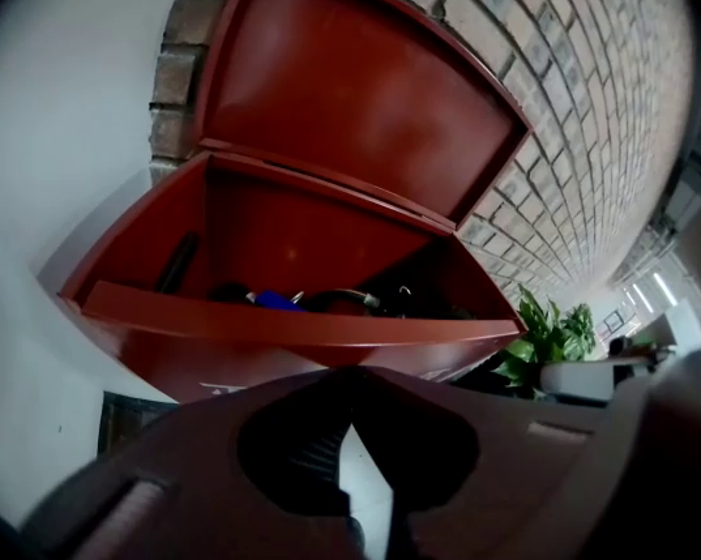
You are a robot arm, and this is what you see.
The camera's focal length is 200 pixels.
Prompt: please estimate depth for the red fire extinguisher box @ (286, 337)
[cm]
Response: 8 cm

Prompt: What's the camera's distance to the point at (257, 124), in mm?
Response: 151 mm

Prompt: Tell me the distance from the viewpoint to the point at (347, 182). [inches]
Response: 8 in

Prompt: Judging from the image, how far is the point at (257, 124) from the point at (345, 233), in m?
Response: 0.16 m

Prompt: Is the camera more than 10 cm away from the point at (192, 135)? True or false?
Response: true

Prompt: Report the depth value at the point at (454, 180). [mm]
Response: 236 mm

